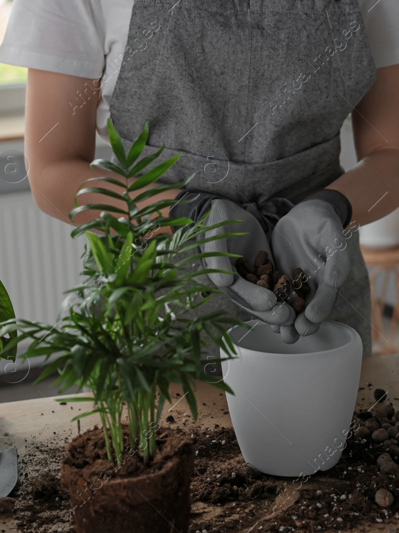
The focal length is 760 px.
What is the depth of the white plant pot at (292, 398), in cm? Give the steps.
Endpoints: (268, 324), (268, 474)
Physical size ≈ 16.7 cm
Apparent size = 474 − 324 = 150 px
Distance = focal length × physical size / apparent size = 760 × 16.7 / 150 = 84.6 cm
